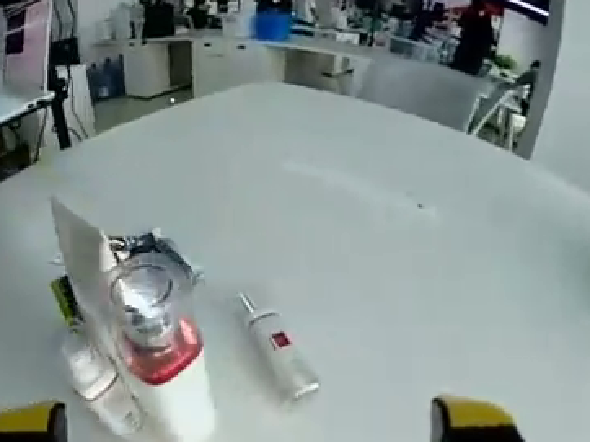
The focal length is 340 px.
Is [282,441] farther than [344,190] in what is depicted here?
No

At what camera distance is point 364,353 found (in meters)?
0.300

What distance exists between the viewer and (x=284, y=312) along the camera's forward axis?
33.2 centimetres

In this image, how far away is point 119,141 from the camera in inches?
26.10

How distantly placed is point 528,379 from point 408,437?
170 millimetres

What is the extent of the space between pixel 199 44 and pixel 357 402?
3.176 meters

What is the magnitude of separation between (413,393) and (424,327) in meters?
0.084

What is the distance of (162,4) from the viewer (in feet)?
9.730

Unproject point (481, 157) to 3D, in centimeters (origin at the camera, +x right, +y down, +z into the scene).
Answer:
(48.8, -17.2, 78.8)

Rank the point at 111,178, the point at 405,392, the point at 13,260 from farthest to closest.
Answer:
1. the point at 111,178
2. the point at 13,260
3. the point at 405,392

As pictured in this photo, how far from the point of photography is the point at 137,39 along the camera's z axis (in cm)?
308.0

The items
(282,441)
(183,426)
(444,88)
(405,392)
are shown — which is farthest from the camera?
(444,88)

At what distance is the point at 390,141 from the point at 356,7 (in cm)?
465.8

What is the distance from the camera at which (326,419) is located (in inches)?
9.50

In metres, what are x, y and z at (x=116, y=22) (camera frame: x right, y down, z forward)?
(-1.999, -2.439, 3.161)

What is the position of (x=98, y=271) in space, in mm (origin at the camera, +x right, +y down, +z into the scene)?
(-89, 22, 136)

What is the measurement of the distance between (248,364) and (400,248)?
0.837ft

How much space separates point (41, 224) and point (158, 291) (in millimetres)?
424

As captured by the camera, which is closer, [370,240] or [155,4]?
[370,240]

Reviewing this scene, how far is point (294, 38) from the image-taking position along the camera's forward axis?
2862 millimetres

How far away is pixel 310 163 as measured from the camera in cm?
61.6

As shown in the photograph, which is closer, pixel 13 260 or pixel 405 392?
pixel 405 392

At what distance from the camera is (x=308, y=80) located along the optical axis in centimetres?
332.4
